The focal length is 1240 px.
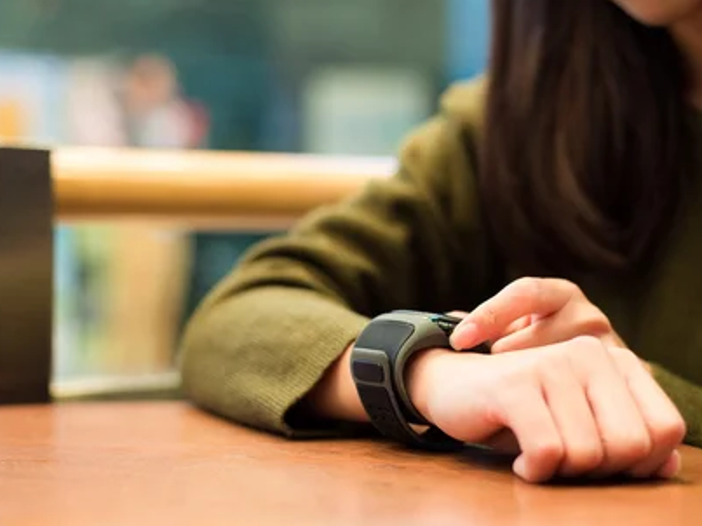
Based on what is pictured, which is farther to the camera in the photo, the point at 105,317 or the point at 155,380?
the point at 105,317

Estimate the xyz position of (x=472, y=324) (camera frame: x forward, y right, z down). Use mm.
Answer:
(748, 73, 37)

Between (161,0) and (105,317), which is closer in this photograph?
(105,317)

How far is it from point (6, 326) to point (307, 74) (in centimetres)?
338

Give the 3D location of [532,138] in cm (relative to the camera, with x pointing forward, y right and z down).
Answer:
(112, 16, -11)

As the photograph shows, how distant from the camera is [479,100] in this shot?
119 cm

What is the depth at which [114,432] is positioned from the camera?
0.84 metres

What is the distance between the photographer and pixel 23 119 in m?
3.29

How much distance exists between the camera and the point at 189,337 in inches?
40.6

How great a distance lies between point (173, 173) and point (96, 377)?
0.22 m

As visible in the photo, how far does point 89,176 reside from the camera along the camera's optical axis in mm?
1125

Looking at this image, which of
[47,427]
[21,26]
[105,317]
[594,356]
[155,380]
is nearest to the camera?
[594,356]

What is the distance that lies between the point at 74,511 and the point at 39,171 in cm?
56

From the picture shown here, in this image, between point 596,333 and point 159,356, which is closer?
point 596,333

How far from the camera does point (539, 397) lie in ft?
2.14

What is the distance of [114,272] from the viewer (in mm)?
2397

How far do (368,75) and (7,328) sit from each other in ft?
11.4

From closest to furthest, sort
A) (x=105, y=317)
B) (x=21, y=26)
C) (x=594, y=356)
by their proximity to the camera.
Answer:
(x=594, y=356), (x=105, y=317), (x=21, y=26)

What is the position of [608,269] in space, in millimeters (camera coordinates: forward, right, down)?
(1074, 223, 5)

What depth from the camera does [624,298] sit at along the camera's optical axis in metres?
1.08

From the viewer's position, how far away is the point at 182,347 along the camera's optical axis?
41.1 inches

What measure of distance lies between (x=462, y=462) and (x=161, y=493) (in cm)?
19

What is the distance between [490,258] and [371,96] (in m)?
3.31
